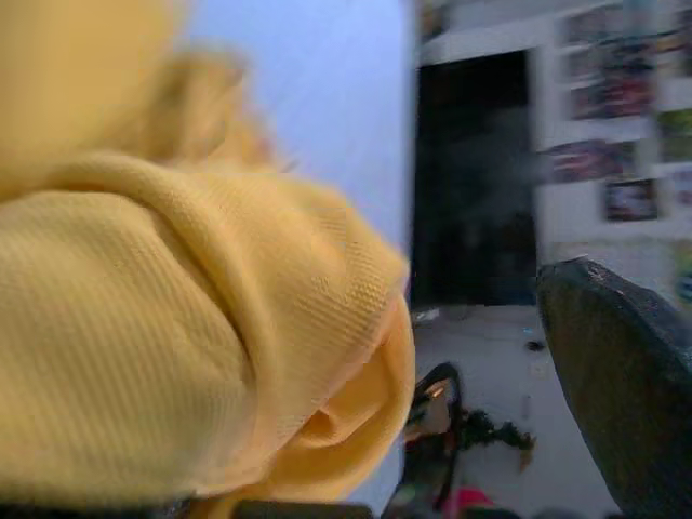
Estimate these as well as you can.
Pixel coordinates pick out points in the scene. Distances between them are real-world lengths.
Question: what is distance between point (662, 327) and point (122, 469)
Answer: Roughly 3.4 in in a straight line.

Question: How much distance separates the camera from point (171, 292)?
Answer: Somewhere near 2.5 in.

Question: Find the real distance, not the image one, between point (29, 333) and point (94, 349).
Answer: Straight line: 0.3 in.

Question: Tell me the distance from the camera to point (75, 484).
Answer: Point (75, 484) sits about 2.5 in away.

